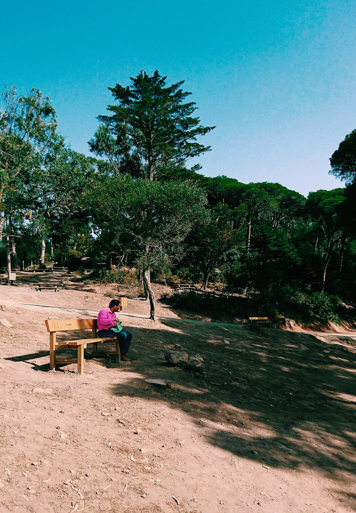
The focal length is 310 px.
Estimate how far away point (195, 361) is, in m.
6.297
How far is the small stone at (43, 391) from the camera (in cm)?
401.6
